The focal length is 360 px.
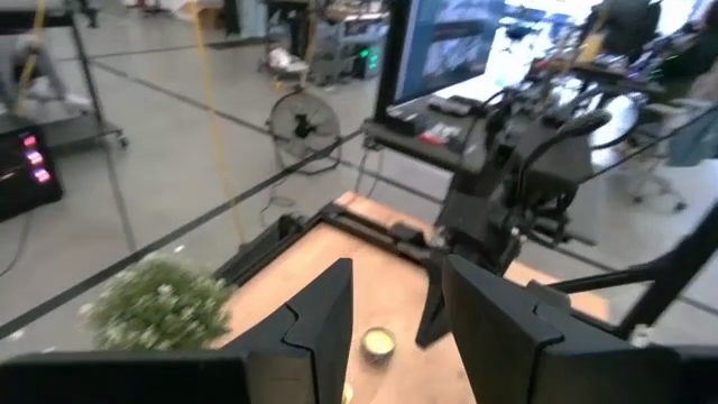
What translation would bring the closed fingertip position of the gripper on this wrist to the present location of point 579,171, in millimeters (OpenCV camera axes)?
(173, -48, 193)

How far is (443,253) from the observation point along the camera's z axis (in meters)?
0.35

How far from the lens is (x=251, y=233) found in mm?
2195

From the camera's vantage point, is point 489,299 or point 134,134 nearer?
point 489,299

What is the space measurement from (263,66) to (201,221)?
3448 millimetres

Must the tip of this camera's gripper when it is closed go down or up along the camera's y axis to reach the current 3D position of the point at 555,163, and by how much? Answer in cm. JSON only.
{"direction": "up", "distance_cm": 5.5}

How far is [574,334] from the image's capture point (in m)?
0.06

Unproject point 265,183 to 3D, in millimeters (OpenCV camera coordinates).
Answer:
(-704, -160, 2643)

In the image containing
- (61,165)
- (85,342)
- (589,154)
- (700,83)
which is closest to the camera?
(589,154)

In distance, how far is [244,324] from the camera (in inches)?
27.07

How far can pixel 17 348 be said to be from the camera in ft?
4.58

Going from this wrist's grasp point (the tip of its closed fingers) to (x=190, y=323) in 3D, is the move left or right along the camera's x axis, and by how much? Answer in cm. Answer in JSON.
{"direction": "left", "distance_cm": 23.8}

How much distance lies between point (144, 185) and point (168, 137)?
0.76m

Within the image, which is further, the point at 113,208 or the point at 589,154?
the point at 113,208

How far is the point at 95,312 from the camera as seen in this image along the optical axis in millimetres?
466

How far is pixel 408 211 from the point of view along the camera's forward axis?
8.671 feet

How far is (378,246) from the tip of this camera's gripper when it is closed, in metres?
0.83

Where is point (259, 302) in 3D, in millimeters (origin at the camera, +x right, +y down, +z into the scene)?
(-207, 196, 734)

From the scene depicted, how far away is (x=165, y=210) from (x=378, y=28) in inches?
160.59

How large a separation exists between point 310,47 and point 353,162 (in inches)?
92.35

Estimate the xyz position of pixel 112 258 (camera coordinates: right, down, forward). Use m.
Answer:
(-1.279, 0.273, 1.844)

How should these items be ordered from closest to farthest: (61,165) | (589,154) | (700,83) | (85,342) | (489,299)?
(489,299) → (589,154) → (85,342) → (61,165) → (700,83)

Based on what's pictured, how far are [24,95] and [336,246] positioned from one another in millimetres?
2571

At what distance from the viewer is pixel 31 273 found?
1690 mm

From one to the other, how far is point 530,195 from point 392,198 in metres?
2.44

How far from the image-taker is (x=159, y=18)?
5487 millimetres

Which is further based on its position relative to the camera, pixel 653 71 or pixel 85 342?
pixel 653 71
